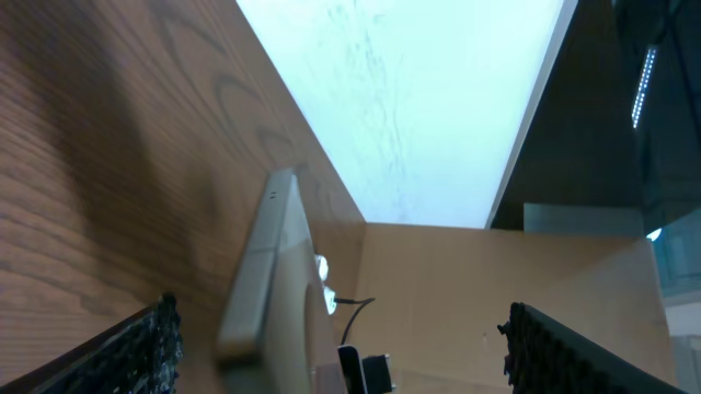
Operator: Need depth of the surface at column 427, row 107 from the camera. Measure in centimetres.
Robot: Roughly 57.3 cm.
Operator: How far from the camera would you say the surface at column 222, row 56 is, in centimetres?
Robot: 40.0 cm from the camera.
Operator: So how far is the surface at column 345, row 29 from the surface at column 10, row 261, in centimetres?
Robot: Around 39.1 cm, point to point.
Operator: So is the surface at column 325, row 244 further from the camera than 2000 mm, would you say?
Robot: No
